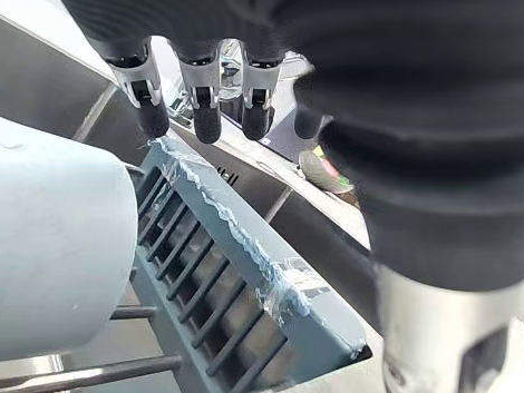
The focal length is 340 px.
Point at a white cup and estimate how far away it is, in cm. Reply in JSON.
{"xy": [2, 233], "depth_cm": 9.0}
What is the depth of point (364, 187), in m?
0.066
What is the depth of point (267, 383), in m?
0.130
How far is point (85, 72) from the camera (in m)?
0.319
